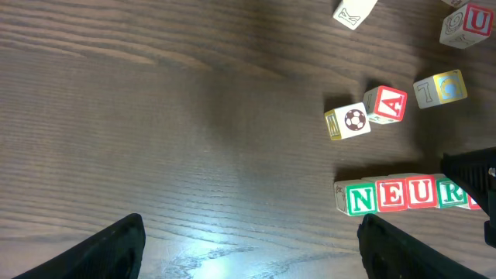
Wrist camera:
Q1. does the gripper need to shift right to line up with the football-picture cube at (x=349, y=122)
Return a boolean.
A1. true

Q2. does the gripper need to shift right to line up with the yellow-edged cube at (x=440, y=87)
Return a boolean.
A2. true

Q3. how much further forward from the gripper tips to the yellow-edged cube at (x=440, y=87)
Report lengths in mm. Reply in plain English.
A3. The along-axis distance from the fingertips to the yellow-edged cube at (x=440, y=87) works out to 175 millimetres.

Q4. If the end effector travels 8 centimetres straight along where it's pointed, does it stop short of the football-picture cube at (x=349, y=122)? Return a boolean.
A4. true

